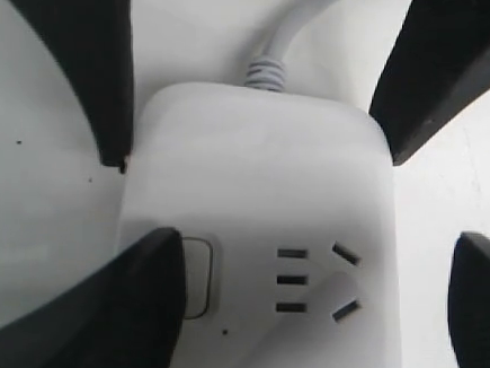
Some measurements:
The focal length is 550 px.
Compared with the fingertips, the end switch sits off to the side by 1.1 in left.
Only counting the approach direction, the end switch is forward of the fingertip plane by 0.4 in.
